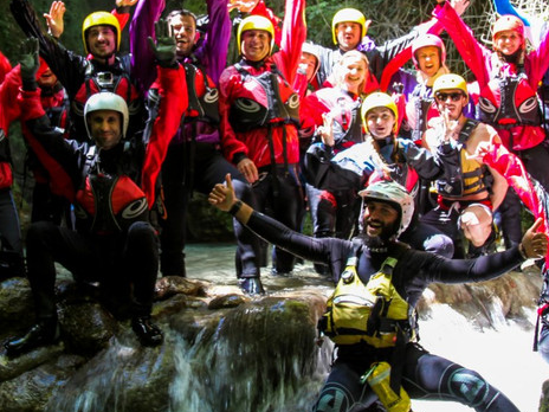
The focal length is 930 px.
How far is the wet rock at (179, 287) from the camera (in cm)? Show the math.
Endpoints: (155, 285), (210, 285)
Real size ≈ 32.8 cm
Size in the image = 210 − 155 = 55 px
Depth = focal length × real size / size in the image = 930 × 32.8 / 55 = 554.6 cm
